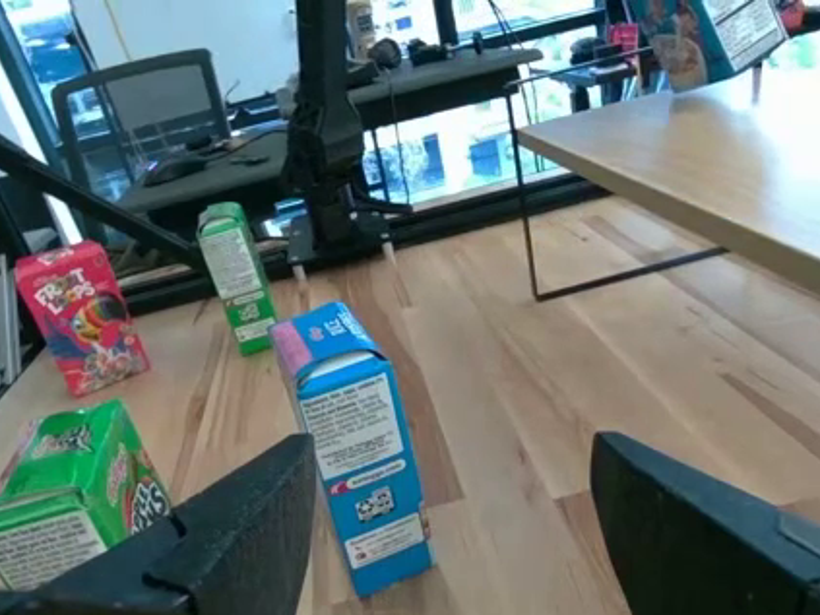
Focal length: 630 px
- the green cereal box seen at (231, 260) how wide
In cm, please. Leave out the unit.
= 4.4
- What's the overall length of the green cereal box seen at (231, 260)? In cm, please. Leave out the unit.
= 13.8
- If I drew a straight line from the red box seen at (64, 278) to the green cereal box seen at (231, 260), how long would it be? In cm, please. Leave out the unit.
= 14.8
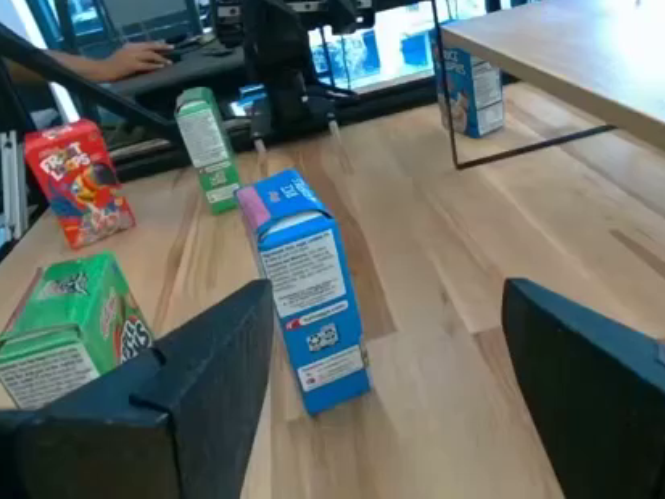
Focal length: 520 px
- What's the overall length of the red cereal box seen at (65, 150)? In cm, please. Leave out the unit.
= 12.9
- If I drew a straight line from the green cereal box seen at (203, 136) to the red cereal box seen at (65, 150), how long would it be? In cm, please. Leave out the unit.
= 14.8
